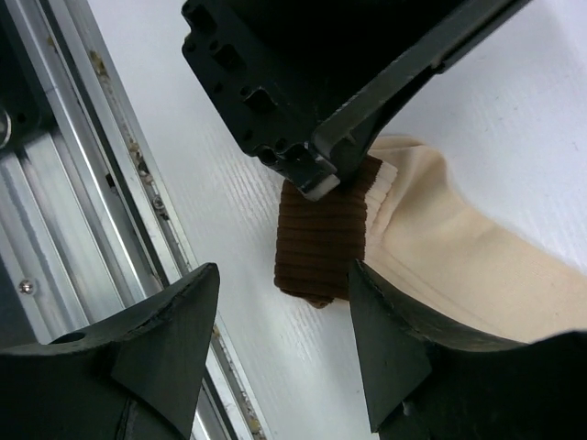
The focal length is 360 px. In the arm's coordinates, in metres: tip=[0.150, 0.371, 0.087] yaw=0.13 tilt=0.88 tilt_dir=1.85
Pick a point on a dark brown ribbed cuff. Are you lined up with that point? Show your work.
Dark brown ribbed cuff: pixel (321, 243)
Going straight down, the gripper lands at: (297, 260)
Offset right in the picture ~ 0.012 m
Offset up in the picture ~ 0.009 m
Picture right, in the arm's axes = (cos(yaw), sin(yaw)) = (cos(0.13), sin(0.13)) = (0.992, 0.130)
Picture up, in the arm's axes = (-sin(yaw), cos(yaw)) = (-0.130, 0.992)
Move = offset right * picture right + offset up * picture up = 0.012 * (0.992, 0.130) + 0.009 * (-0.130, 0.992) = (0.011, 0.010) m
New position = tip + move = (0.150, 0.371) + (0.011, 0.010) = (0.161, 0.381) m
Distance to move = sqrt(0.011**2 + 0.010**2) = 0.015 m
Lined up (within 0.02 m)? 0.015 < 0.02, so yes
